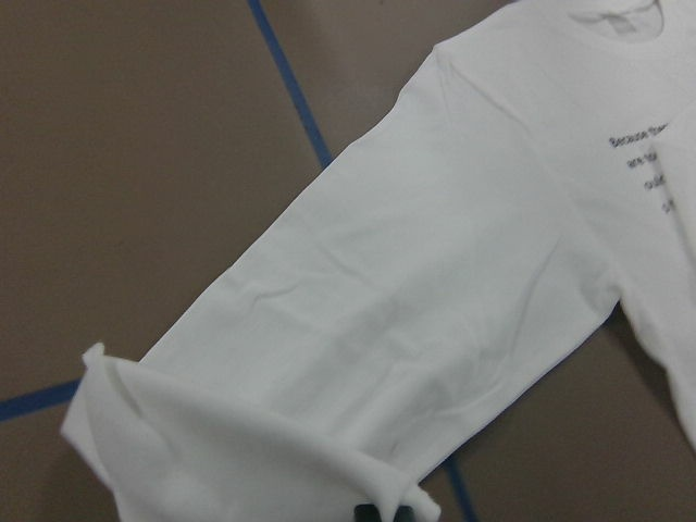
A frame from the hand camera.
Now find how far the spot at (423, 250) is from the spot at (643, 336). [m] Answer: 0.155
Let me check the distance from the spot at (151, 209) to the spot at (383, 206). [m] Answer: 0.149
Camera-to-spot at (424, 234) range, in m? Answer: 0.341
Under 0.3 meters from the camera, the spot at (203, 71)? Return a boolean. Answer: false
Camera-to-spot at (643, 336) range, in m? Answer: 0.332
